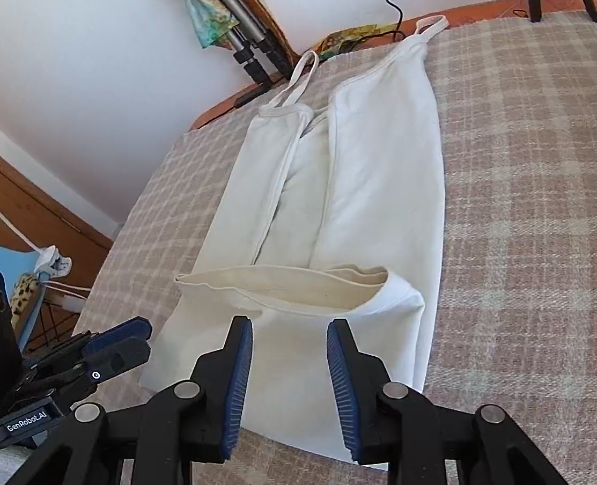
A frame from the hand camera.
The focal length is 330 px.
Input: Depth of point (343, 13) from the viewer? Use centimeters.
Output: 37.5 centimeters
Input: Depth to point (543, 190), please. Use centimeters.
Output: 14.3 centimeters
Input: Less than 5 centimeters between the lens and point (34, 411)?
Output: no
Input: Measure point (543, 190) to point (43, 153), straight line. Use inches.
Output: 65.6 inches
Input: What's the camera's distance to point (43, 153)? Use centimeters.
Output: 113.3 centimeters
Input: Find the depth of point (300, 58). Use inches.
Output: 16.6 inches
